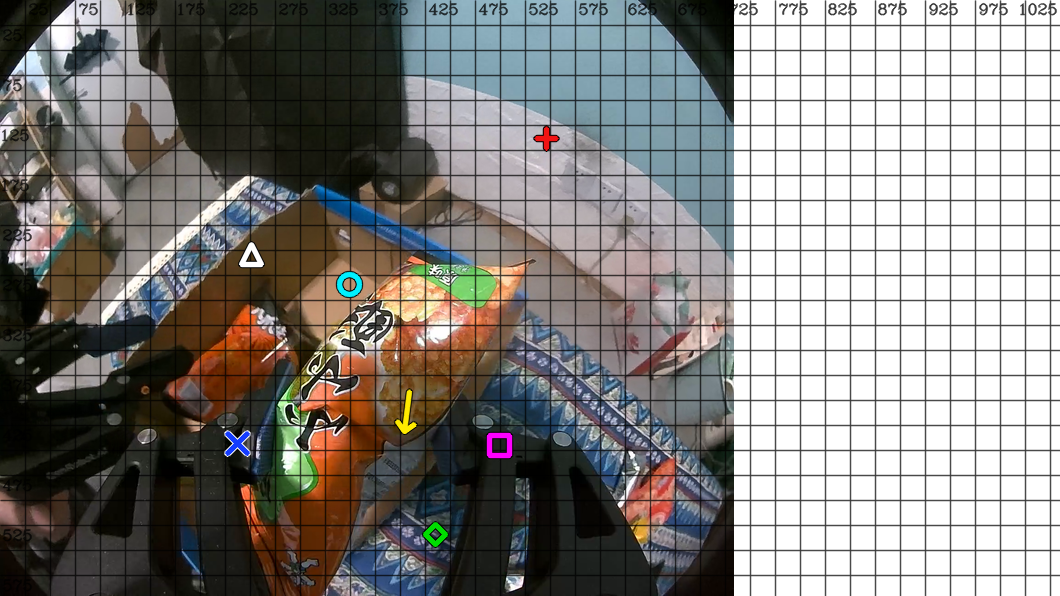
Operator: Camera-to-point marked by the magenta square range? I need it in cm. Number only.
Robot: 6
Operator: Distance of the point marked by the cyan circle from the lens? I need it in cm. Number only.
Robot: 33
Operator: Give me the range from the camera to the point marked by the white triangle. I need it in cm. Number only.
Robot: 25
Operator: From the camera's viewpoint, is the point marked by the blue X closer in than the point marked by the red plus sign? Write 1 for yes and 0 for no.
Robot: 1
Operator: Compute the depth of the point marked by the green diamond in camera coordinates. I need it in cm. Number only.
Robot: 17
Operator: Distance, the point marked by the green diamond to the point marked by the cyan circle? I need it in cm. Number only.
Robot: 28
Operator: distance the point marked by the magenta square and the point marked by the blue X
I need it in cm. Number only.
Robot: 7
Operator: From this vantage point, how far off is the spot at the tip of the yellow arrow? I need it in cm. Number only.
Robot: 8
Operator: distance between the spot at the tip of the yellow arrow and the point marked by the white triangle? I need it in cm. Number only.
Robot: 22
